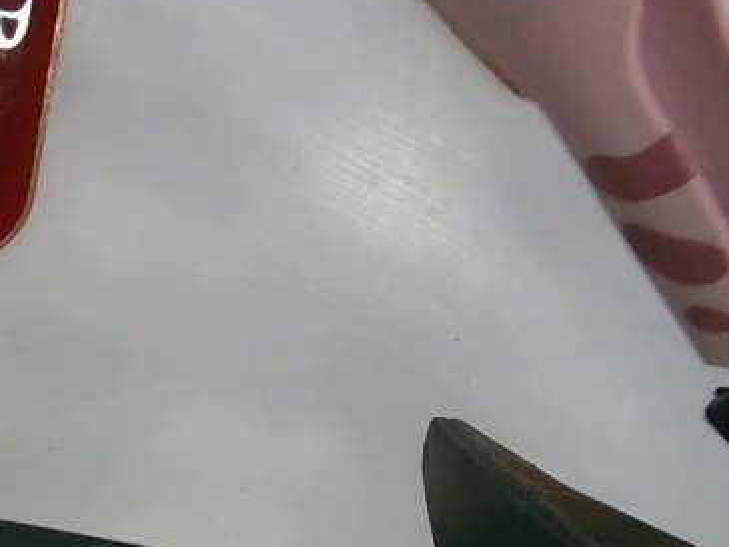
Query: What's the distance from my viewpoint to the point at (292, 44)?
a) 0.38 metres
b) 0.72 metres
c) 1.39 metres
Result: a) 0.38 metres
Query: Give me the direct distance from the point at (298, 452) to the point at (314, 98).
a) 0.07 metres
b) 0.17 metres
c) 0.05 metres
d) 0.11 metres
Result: b) 0.17 metres
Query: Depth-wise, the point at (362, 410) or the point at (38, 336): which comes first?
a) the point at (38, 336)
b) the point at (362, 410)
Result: a) the point at (38, 336)
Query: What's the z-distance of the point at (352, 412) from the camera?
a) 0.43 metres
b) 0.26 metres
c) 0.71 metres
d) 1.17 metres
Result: a) 0.43 metres
